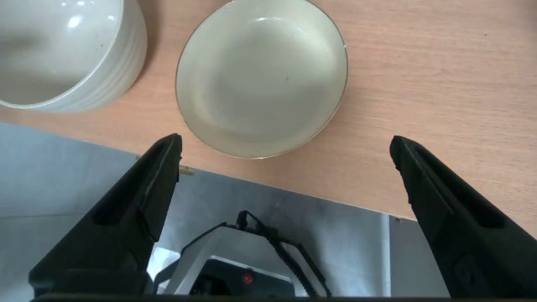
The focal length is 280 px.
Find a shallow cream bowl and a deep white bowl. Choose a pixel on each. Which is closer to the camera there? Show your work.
Shallow cream bowl: at (262, 77), depth ≈ 26.3 cm
Deep white bowl: at (67, 50), depth ≈ 29.6 cm
Compare the depths: 26.3 < 29.6
Closer to the camera: shallow cream bowl
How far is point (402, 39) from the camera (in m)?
0.237
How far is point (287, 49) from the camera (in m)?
0.261
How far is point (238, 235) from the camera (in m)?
0.835
